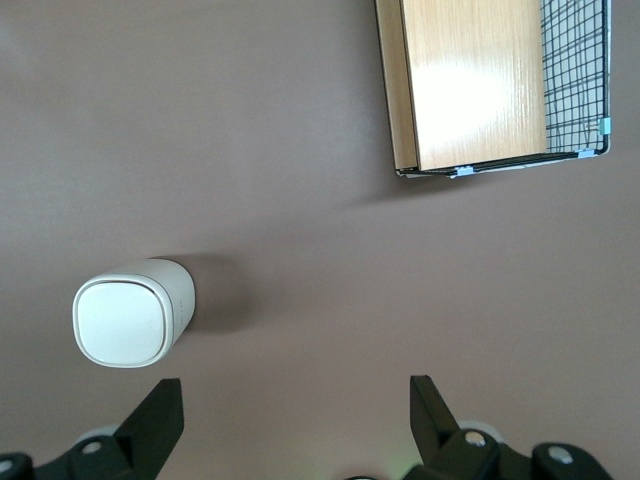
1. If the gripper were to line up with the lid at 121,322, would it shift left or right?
Left.
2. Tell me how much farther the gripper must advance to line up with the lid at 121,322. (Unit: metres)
~0.342 m.
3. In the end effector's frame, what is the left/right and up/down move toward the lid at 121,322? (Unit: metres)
Left 0.262 m / down 0.100 m.
